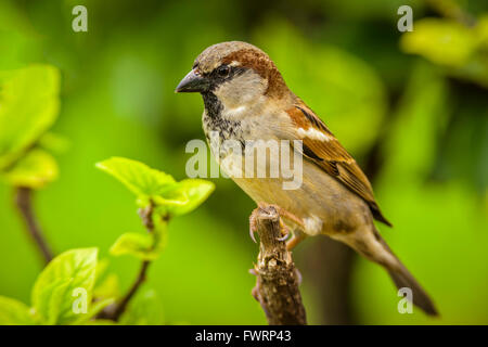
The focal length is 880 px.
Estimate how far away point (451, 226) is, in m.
0.477
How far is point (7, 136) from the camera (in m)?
0.308
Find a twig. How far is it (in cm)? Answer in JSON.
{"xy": [277, 273], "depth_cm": 31.4}
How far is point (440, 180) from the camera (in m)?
0.403
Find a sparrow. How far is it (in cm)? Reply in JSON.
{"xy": [324, 158], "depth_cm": 36.2}
